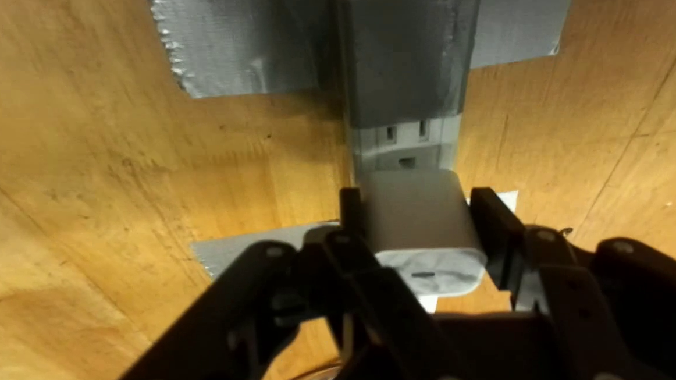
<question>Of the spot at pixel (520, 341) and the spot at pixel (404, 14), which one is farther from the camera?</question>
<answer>The spot at pixel (404, 14).</answer>
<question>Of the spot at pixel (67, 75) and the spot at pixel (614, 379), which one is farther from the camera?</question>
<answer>The spot at pixel (67, 75).</answer>
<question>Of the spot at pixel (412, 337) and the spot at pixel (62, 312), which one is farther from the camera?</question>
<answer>The spot at pixel (62, 312).</answer>
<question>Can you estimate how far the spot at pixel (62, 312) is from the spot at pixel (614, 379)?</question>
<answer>0.304m.</answer>
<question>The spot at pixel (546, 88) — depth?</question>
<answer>0.191m.</answer>
